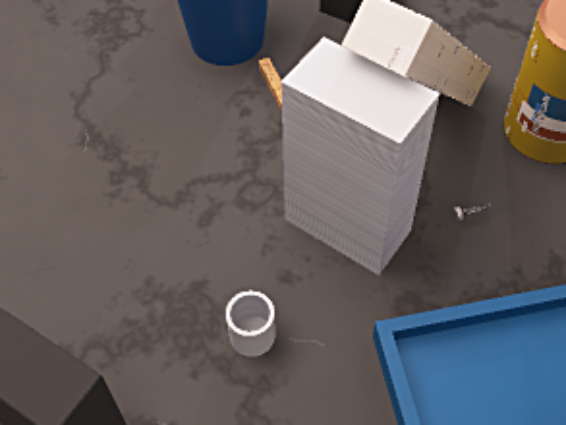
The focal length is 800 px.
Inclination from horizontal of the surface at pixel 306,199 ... 90°
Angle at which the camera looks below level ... 57°
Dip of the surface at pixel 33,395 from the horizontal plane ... 0°
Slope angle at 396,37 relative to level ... 41°
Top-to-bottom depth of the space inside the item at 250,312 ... 3.0 cm
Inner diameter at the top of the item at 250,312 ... 2.5 cm
